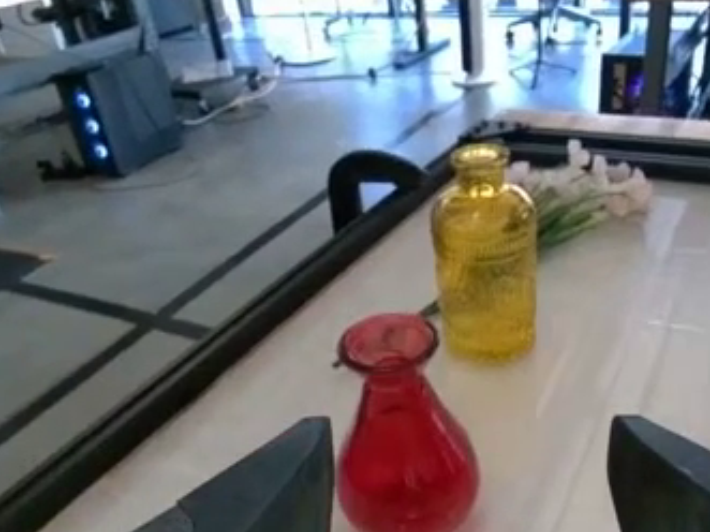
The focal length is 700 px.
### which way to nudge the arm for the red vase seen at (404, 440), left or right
Left.

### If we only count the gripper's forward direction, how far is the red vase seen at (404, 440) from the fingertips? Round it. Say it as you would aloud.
Seventeen centimetres.

